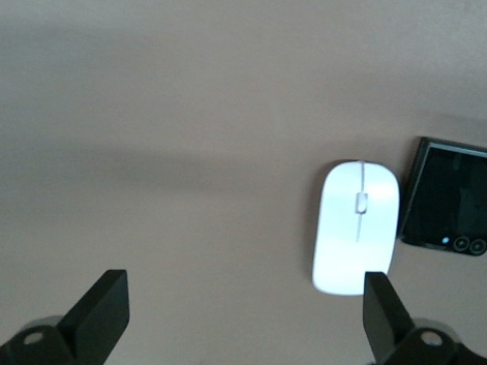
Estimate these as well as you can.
Question: The white mouse seen at (356, 238) less wide than 3 cm? (yes/no)
Answer: no

